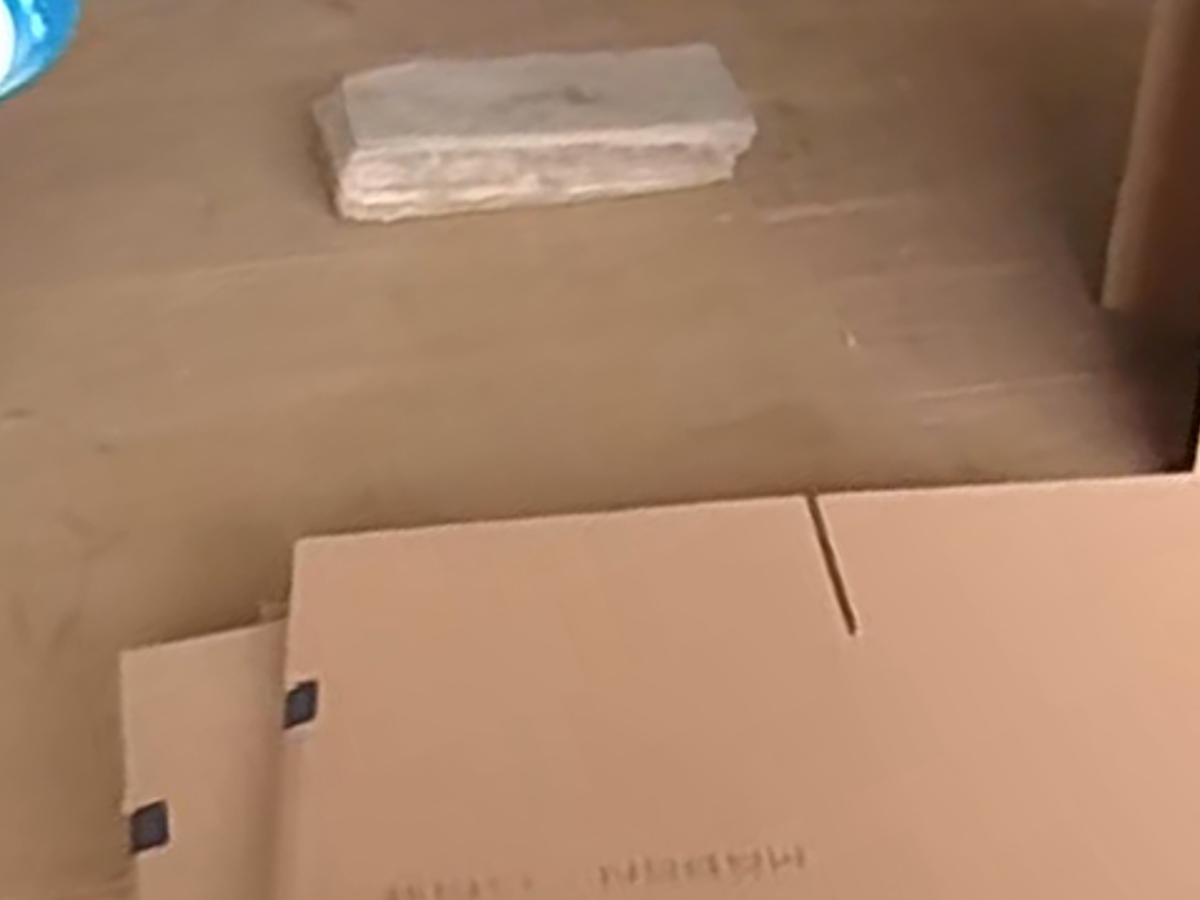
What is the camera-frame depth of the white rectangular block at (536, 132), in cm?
163.0
